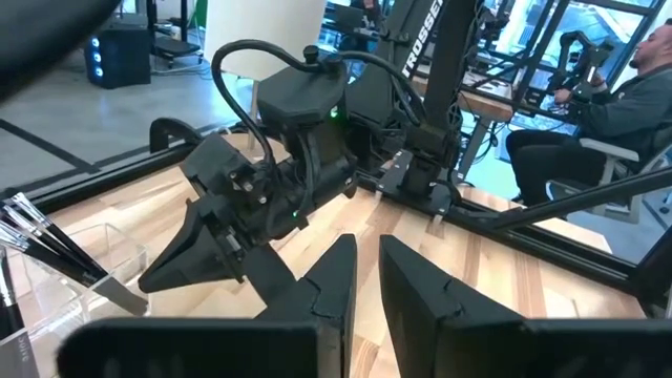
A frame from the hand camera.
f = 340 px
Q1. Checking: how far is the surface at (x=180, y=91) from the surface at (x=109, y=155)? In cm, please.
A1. Looks like 139 cm.

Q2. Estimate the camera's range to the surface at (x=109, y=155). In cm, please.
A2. 206 cm from the camera.

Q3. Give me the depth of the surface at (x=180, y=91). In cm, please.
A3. It's roughly 323 cm from the lens.

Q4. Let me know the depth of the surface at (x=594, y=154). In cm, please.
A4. About 167 cm.

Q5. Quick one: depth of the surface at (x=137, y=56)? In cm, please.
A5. Maybe 306 cm.

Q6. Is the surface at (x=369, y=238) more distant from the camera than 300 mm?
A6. Yes

